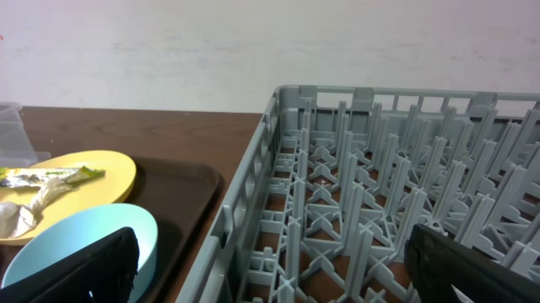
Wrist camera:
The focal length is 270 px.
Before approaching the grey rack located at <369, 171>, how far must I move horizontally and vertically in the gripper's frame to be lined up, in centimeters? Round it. You'd move 15 centimeters to the right and 13 centimeters down.
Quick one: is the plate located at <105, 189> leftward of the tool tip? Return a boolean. true
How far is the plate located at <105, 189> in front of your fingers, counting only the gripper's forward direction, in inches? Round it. Something like 10 inches.
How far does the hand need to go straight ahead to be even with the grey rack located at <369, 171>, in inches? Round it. Estimated 11 inches.
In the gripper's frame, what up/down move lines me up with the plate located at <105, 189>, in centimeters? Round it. The up/down offset of the plate located at <105, 189> from the tool axis, in the gripper's own frame, is 14 centimeters down.
